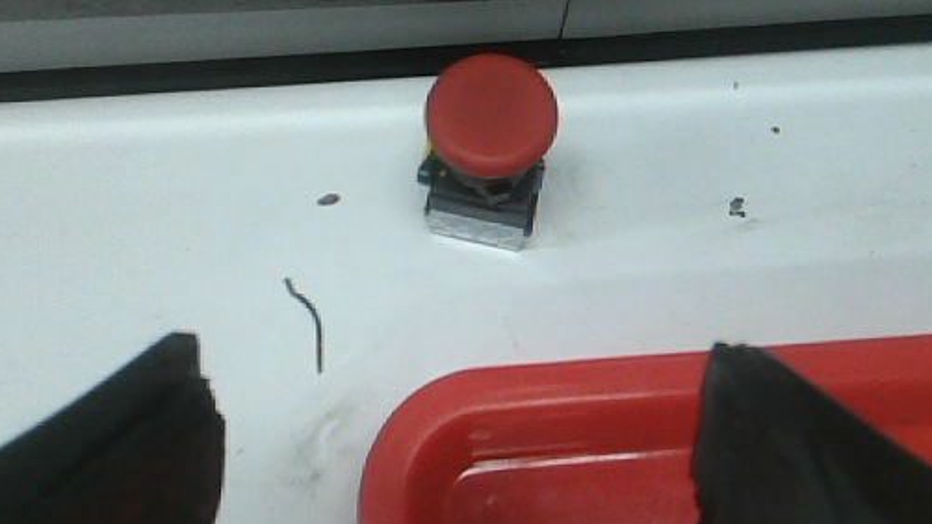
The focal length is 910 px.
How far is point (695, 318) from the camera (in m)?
0.308
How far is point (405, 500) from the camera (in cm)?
25.8
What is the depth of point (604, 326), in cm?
30.7
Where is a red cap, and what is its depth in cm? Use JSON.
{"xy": [491, 106], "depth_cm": 26.0}
